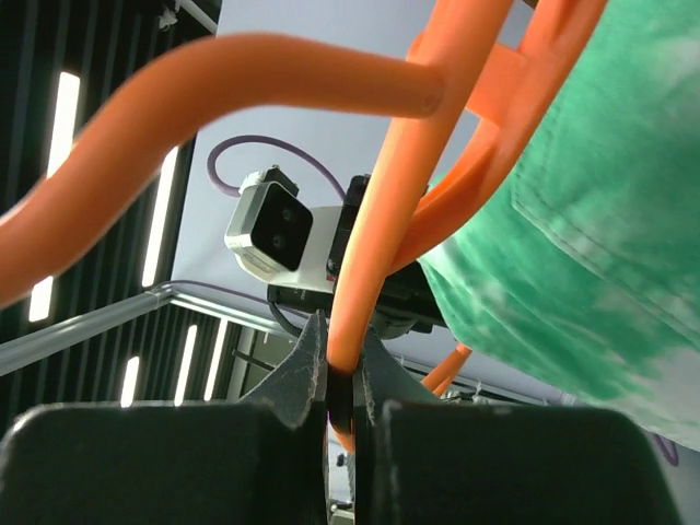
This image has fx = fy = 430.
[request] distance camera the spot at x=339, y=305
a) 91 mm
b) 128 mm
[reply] a) 91 mm
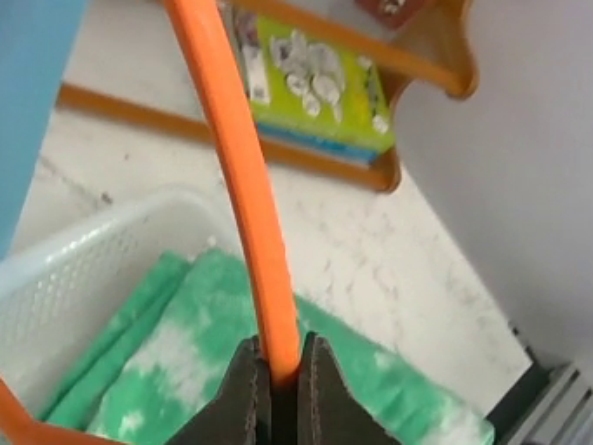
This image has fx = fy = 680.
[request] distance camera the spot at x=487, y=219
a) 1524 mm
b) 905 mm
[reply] b) 905 mm
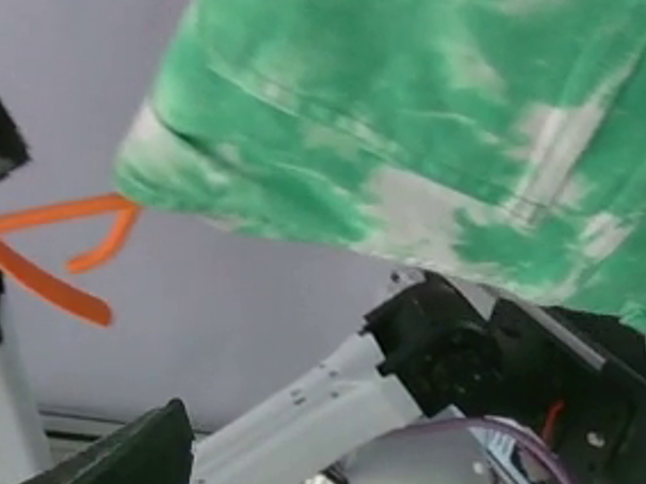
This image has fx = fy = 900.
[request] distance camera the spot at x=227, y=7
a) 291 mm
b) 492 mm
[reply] a) 291 mm
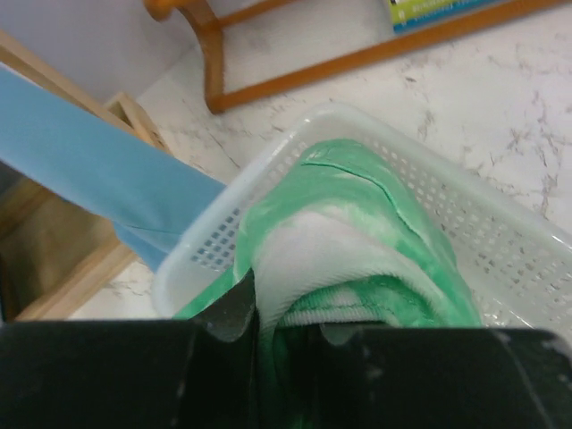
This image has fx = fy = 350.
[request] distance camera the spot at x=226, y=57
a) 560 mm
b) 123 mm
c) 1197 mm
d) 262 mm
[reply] a) 560 mm
